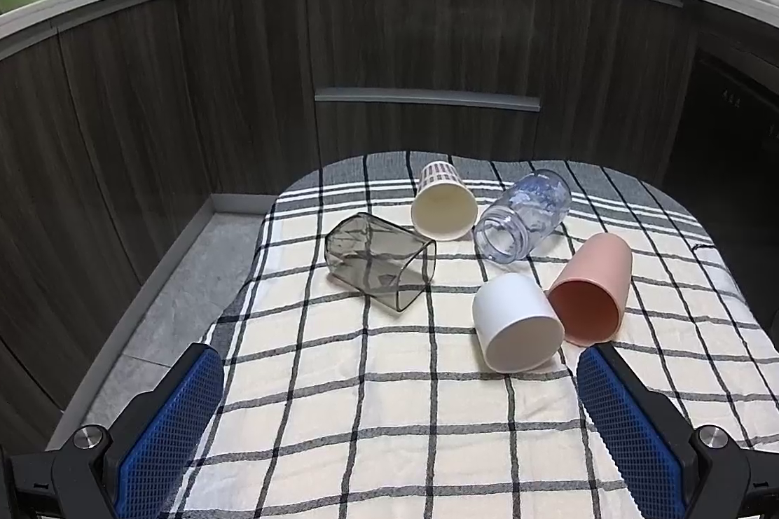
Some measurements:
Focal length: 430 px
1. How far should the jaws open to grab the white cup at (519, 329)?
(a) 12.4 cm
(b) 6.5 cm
b
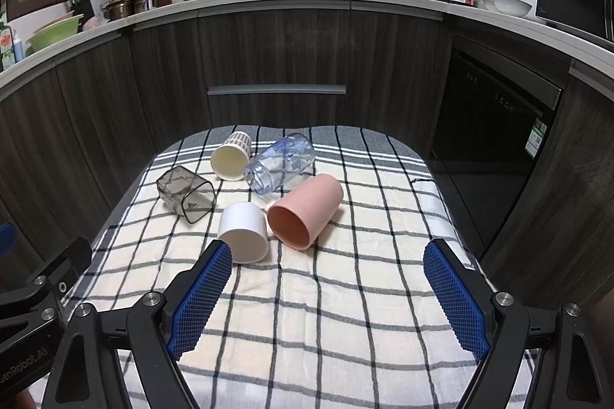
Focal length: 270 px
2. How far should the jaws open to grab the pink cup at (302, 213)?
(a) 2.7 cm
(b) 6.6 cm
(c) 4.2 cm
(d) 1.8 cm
b
